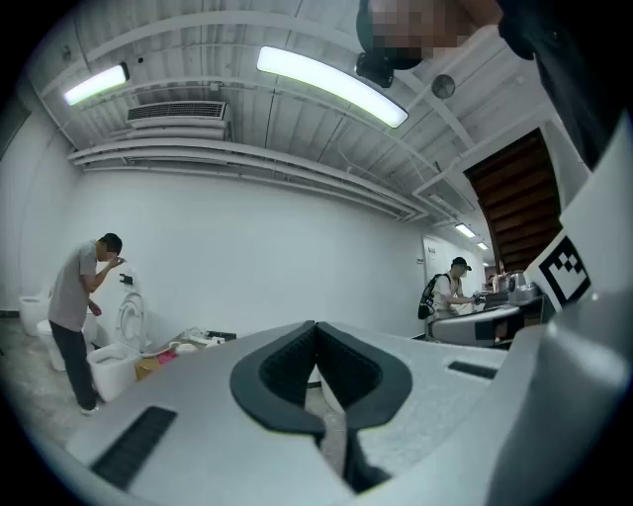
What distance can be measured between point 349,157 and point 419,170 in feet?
3.693

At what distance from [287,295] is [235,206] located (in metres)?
1.223

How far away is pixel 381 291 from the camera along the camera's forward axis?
205.4 cm

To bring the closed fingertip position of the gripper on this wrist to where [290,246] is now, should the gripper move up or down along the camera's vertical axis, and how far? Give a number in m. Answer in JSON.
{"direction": "up", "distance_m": 0.111}

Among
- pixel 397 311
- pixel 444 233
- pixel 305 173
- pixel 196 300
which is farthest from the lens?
pixel 444 233

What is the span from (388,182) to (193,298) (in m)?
3.139

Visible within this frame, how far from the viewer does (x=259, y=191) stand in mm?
1790

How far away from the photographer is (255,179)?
1694 mm

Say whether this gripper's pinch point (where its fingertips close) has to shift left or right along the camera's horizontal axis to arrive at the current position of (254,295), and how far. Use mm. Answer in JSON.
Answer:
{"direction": "left", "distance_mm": 649}

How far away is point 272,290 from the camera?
1572 mm

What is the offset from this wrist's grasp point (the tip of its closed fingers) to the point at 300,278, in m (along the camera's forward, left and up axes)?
(1.599, 0.178, -0.259)

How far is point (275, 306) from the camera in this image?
1538mm

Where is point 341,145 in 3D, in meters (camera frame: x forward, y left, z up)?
(1.662, -0.344, 1.356)

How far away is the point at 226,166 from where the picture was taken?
1660 mm

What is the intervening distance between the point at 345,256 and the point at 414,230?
183.9cm

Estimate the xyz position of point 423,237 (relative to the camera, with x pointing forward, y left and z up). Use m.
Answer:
(2.744, -2.304, 0.291)

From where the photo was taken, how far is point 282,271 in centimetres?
165.8

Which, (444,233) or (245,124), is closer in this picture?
(245,124)

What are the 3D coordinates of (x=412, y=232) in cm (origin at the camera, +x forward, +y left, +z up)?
(266.1, -196.0, 37.4)

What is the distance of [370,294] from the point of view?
1.979 meters

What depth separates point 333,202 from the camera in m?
2.136

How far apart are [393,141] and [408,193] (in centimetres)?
118.1

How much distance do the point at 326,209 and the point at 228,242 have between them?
134.6cm

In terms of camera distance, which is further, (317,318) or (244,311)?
(317,318)

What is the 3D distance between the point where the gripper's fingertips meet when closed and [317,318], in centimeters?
171.6

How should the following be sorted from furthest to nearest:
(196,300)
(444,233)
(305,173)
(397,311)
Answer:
(444,233), (397,311), (305,173), (196,300)

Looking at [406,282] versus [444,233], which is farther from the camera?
[444,233]
